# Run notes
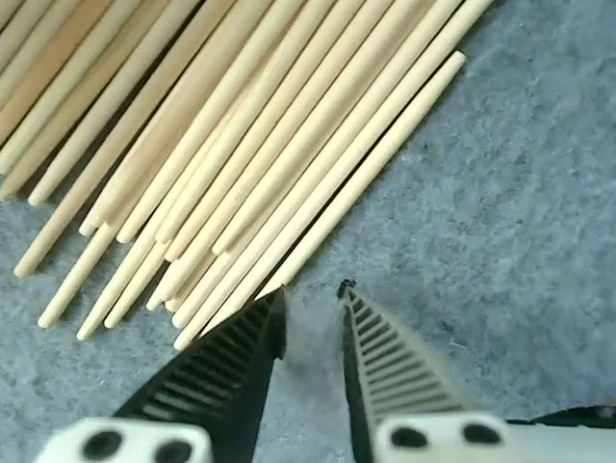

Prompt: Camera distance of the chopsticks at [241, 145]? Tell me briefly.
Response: The depth is 135 millimeters.

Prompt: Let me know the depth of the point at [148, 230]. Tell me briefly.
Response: Its depth is about 151 millimeters.

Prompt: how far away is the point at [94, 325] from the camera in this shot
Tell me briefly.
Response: The point at [94, 325] sits about 166 millimeters away.

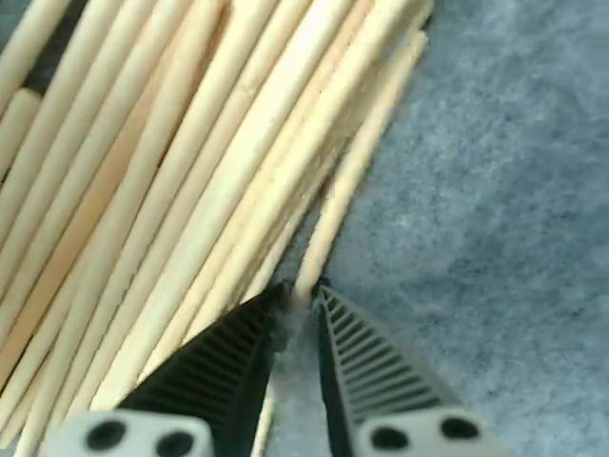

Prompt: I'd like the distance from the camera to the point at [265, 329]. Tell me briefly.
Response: 111 millimeters, roughly.

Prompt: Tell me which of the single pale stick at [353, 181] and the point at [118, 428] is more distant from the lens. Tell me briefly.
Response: the single pale stick at [353, 181]

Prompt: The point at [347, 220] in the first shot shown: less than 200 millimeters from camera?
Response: Yes.

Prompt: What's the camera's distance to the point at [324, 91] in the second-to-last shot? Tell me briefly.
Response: 127 millimeters from the camera.

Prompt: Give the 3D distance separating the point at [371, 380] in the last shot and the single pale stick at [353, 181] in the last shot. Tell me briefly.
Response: approx 46 millimeters

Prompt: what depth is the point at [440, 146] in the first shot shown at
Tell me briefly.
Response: That's 133 millimeters.

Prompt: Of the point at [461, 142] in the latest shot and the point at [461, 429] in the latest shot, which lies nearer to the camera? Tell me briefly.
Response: That would be the point at [461, 429] in the latest shot.

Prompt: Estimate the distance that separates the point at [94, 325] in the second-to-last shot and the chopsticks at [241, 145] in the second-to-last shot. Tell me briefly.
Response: My estimate is 93 millimeters.

